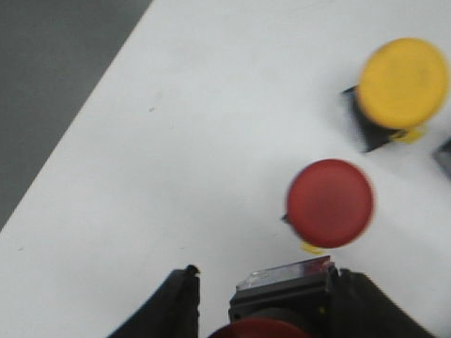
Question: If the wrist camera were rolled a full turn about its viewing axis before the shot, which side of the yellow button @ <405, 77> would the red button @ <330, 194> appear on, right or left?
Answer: left

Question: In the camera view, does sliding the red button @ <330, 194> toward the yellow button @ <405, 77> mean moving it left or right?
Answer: right

